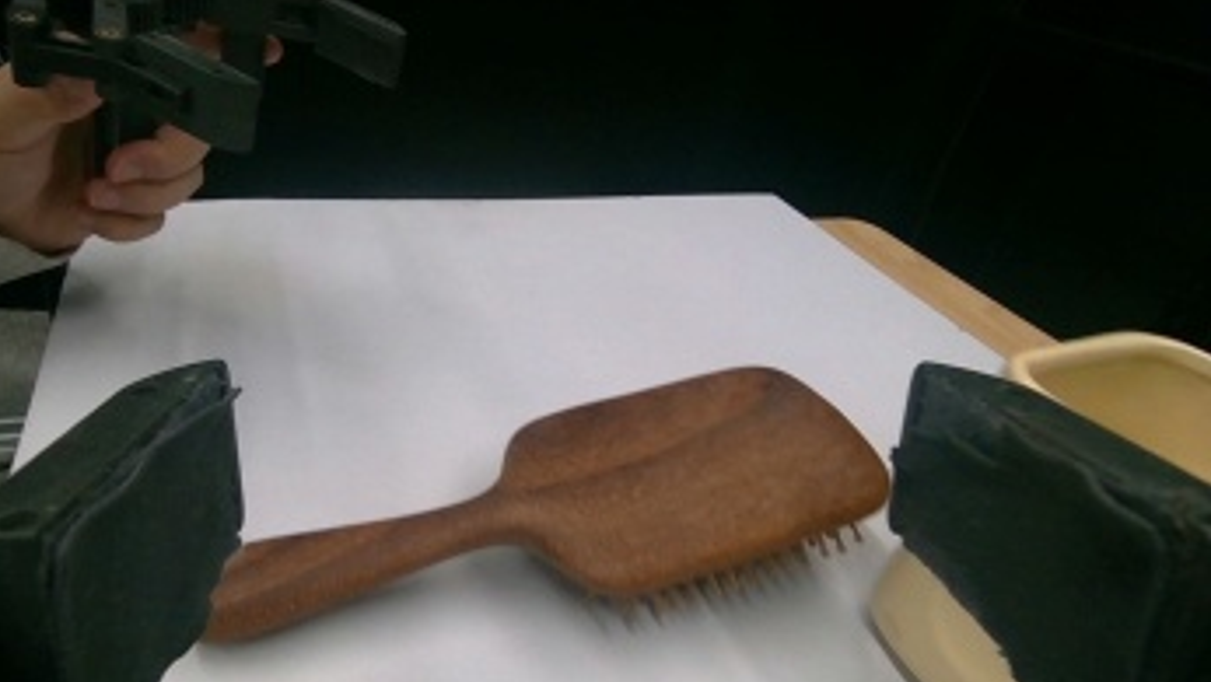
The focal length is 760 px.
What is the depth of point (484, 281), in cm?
43.8
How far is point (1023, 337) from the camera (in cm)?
48.8
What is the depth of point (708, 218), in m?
0.55
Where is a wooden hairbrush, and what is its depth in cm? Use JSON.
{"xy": [677, 480], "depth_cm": 24.9}
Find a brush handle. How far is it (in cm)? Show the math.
Pixel: (292, 575)
Edge pixels: (339, 528), (364, 594)
Apparent size = √((364 - 339)² + (594 - 528)²) = 71 px
Real size ≈ 2.1 cm
Depth = focal length · real size / apparent size = 760 · 2.1 / 71 = 22.5 cm
